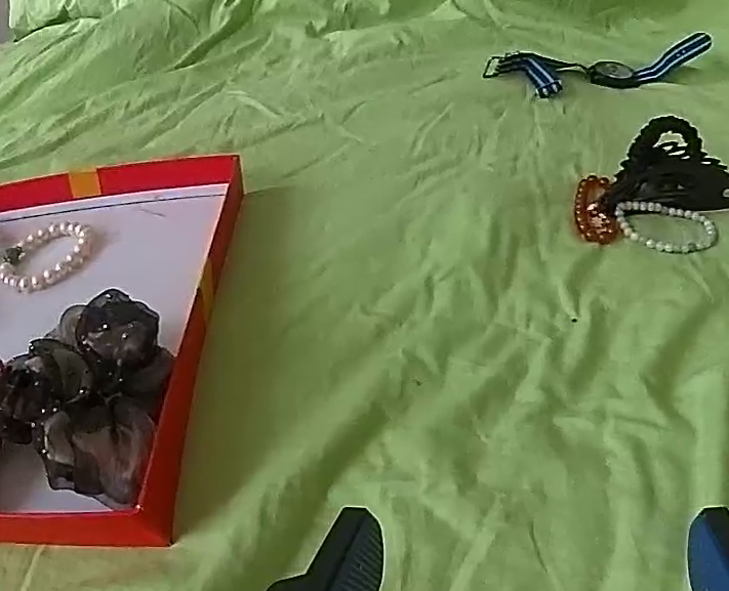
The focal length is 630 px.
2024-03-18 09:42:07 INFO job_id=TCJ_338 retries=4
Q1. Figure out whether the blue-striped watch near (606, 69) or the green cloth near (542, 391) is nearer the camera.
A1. green cloth

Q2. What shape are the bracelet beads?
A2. Round

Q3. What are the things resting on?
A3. A wrinkled green cloth

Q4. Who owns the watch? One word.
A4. Unknown

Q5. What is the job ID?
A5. TCJ_338

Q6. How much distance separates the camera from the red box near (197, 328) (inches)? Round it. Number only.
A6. 12

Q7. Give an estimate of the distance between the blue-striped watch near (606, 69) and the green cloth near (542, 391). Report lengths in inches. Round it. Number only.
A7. 15

